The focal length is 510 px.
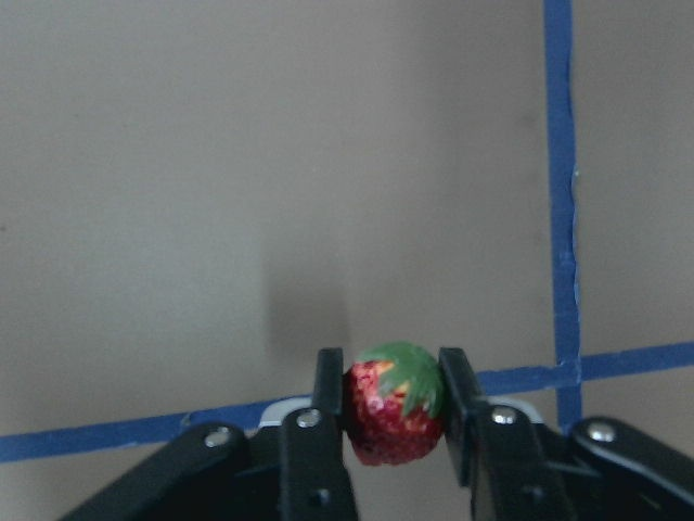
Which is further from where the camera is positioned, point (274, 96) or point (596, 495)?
point (274, 96)

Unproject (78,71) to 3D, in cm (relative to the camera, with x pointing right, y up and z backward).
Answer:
(-8.5, 5.8, -15.6)

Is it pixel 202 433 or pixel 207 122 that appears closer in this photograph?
pixel 202 433

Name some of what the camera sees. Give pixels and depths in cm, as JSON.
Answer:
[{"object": "strawberry", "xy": [394, 404], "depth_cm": 13.2}]

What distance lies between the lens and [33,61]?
154 mm

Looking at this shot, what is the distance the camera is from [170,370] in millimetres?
172

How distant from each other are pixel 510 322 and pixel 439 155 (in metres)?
0.064

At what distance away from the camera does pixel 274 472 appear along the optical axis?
8.7cm

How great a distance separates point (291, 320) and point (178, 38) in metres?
0.097

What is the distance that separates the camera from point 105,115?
0.520 ft

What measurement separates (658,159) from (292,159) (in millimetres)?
128

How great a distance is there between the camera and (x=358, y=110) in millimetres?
166

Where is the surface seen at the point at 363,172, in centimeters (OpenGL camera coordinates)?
(0.3, 2.9, -16.9)

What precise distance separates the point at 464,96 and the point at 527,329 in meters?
0.085

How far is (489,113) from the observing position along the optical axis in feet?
0.558

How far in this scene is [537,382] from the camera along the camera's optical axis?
0.186 metres

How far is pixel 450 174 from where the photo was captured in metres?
0.172

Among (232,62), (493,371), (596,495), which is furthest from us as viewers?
(493,371)
